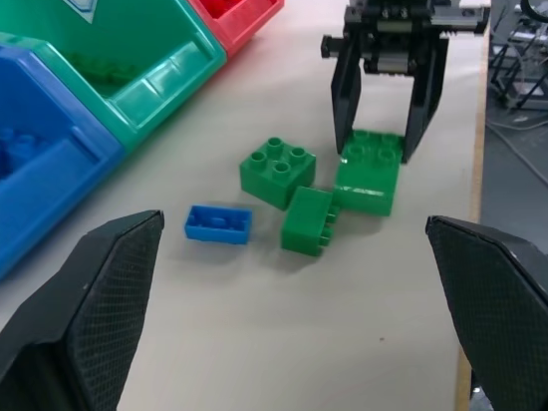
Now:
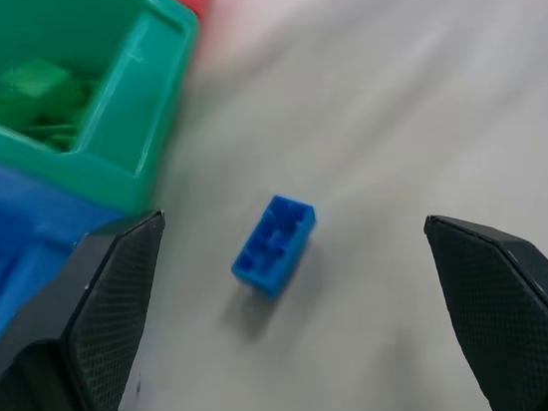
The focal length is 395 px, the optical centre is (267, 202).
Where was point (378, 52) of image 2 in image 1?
hidden
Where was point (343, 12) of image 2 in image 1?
hidden
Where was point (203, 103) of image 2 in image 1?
[210, 112]
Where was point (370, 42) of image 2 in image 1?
hidden
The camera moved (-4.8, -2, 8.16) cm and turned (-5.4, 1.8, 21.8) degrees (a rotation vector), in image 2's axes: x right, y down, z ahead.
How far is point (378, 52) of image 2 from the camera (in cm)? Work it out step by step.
Same point in image 1: hidden, so can't triangulate
Depth by eye ≈ 20.8 cm
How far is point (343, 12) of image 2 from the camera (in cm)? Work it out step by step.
Same point in image 1: hidden, so can't triangulate
Depth by eye ≈ 24.1 cm
